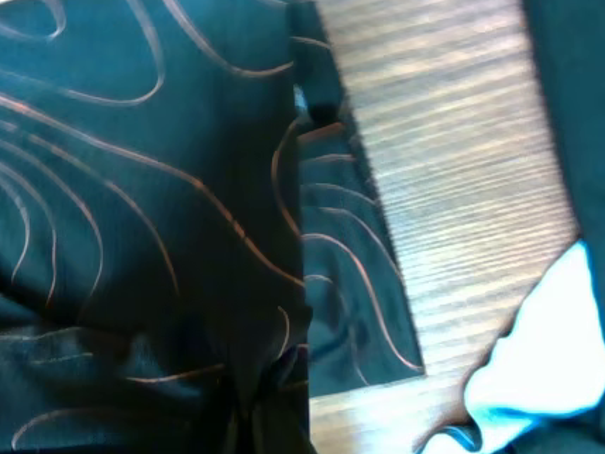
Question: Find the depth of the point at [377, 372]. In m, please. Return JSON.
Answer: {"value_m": 0.227}

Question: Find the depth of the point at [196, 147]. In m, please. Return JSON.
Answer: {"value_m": 0.163}

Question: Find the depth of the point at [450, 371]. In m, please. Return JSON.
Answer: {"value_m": 0.230}

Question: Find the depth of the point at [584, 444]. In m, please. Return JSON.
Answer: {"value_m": 0.239}

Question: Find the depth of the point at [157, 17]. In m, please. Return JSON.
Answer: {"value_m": 0.142}

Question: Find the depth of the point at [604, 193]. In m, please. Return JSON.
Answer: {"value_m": 0.182}

